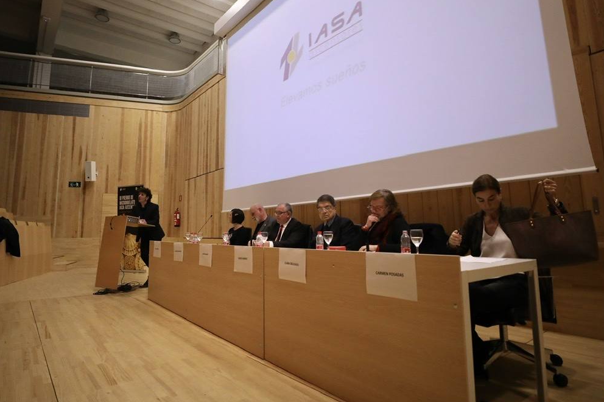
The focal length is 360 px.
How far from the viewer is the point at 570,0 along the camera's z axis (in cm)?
220

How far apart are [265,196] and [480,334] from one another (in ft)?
8.23

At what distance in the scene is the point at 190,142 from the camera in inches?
252

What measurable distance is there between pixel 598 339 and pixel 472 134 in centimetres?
134

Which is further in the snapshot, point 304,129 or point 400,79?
point 304,129

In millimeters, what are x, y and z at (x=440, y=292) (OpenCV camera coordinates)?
(410, 268, 1098)

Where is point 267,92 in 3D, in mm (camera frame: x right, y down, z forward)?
(-409, -1285, 4142)

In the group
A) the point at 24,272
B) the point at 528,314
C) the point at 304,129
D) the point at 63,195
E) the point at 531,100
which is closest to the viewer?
the point at 528,314

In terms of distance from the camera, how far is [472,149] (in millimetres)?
2286

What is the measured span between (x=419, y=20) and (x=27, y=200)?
7.03 metres

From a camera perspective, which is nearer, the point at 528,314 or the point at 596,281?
the point at 528,314

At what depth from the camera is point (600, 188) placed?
209cm

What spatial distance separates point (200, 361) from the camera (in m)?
1.80

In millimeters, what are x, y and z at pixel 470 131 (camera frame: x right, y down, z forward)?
(1070, -446, 2287)

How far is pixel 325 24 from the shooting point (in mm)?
3386

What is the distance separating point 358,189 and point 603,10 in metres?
1.89

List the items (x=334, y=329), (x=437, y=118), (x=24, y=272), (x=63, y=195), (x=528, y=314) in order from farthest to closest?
(x=63, y=195), (x=24, y=272), (x=437, y=118), (x=528, y=314), (x=334, y=329)

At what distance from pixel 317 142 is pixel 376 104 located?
2.42ft

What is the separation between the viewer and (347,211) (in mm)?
3360

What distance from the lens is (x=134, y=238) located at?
14.1 ft

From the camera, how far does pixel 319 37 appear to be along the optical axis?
3.42 m

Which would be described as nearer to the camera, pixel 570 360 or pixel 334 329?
pixel 334 329

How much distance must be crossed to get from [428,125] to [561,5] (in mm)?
942
